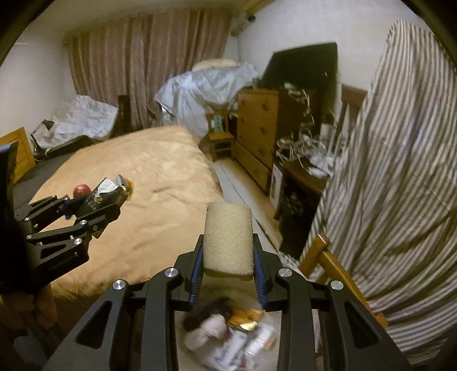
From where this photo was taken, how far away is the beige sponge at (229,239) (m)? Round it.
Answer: roughly 0.10 meters
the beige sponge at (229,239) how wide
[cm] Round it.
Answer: roughly 3 centimeters
